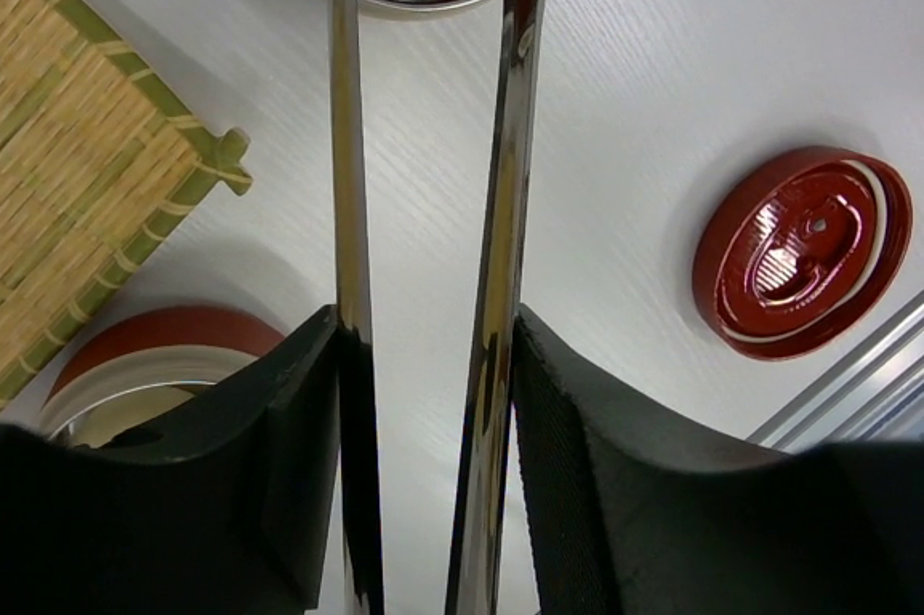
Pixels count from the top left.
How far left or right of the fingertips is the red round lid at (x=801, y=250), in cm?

That's 20.2 cm right.

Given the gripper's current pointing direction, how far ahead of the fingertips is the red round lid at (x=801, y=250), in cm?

About 13.0 cm, forward only.

